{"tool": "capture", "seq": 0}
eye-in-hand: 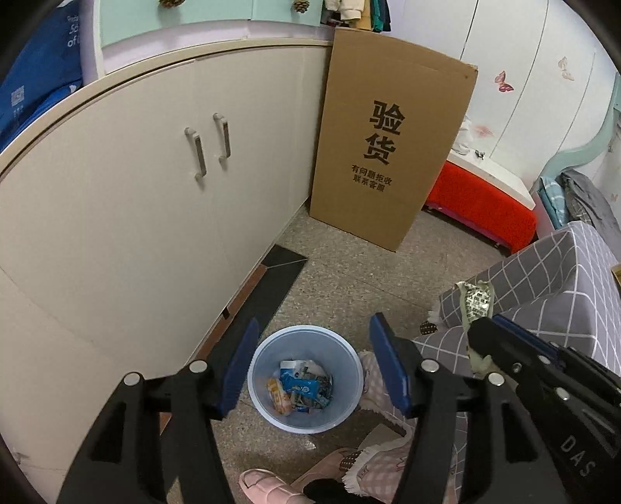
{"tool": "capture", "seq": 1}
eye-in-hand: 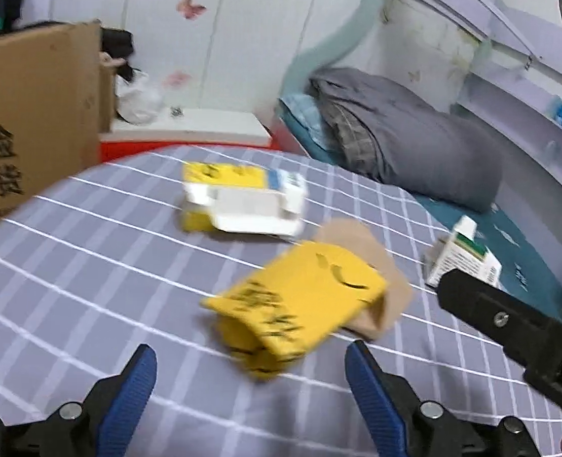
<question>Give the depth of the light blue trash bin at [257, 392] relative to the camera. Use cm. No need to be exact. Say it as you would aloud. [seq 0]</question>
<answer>Forty-four centimetres.</answer>
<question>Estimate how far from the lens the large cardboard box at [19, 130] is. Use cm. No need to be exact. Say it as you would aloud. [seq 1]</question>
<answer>Fifty-four centimetres.</answer>
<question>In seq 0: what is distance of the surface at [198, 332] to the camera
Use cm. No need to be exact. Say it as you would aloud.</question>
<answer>Sixty-one centimetres.</answer>
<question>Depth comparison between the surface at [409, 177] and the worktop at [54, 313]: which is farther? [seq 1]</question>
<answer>The surface at [409, 177].</answer>
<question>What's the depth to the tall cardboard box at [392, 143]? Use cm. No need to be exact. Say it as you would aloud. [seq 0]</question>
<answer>Sixty-eight centimetres.</answer>
